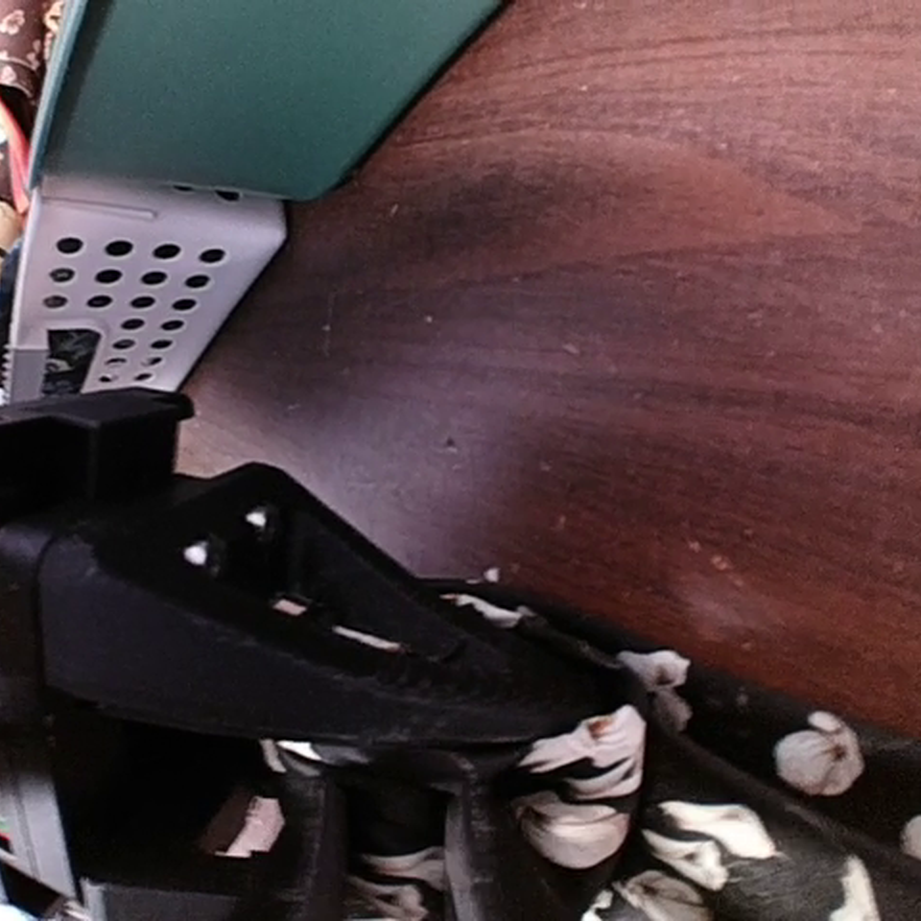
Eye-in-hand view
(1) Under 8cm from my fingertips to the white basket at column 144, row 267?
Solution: No.
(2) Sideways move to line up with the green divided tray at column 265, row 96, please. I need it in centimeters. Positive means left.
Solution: 3
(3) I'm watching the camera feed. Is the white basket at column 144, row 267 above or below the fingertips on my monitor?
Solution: Above.
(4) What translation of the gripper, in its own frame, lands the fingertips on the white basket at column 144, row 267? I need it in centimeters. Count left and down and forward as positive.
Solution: 8, -7, 14
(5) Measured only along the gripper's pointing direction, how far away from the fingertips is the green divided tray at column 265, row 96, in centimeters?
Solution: 9
